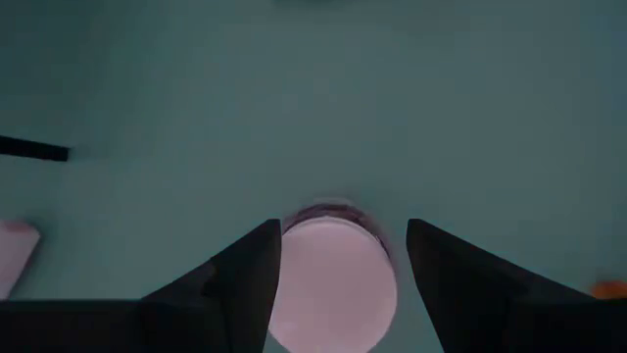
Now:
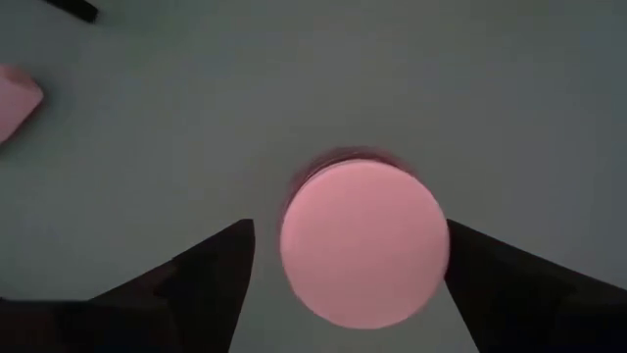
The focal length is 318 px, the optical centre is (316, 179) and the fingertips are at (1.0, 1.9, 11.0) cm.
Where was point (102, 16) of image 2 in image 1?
[72, 152]
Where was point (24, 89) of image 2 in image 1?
[23, 233]
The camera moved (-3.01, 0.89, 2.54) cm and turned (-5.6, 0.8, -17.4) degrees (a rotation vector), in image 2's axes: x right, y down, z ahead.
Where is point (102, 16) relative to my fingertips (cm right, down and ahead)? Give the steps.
Match in image 1: (72, 152)
Lens distortion: small
With the camera's turn undone = (72, 152) rotated by (5.6, -0.8, 17.4) degrees = (84, 45)
Disparity in y = 45 - 16 = 29 px
Pixels from centre = 45 - 179 = -134 px
Depth = (focal length · move down - pixels from centre · move ahead) / disparity = (318 · 0.89 - (-134) · 2.54) / 29 = (283.02 - (-340.36)) / 29 = 623.38 / 29 = 21.5 cm
Right of the camera ≈ -14.7 cm
Down from the camera ≈ -11.2 cm
Offset = (right, down, depth) - fingertips = (-14.7, -11.2, 21.5) - (1.0, 1.9, 11.0) = (-15.7, -13.1, 10.5) cm
Is that point where the fingertips would close? no
